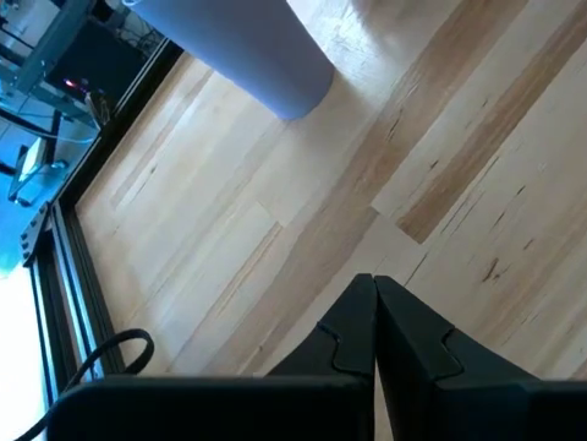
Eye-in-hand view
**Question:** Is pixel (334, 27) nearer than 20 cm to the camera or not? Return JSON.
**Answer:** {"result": false}

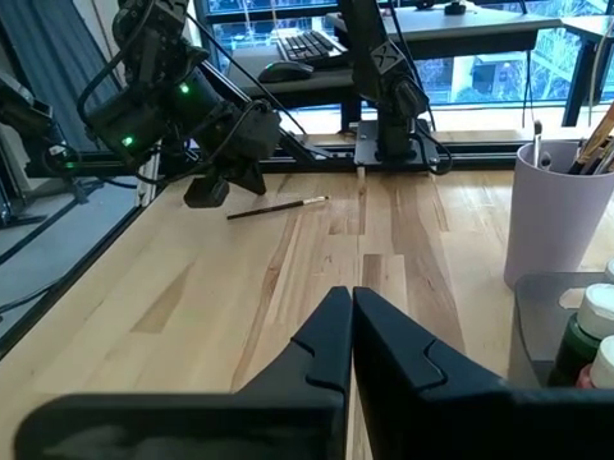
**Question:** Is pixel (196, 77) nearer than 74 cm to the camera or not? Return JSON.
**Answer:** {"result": true}

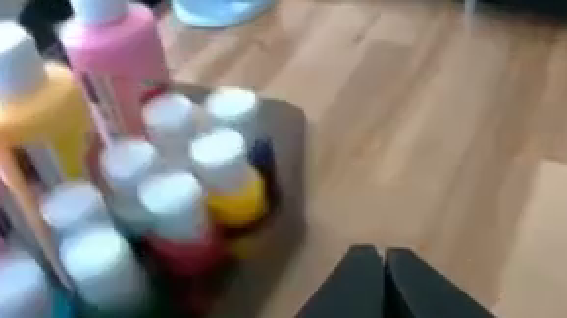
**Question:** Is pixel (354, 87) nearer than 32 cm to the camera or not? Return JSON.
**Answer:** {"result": false}

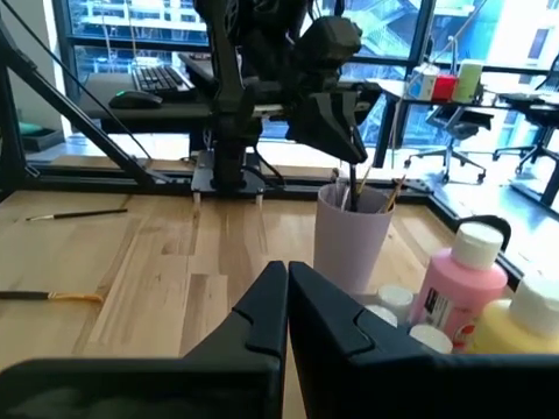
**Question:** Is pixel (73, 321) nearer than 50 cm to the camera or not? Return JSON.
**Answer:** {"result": true}

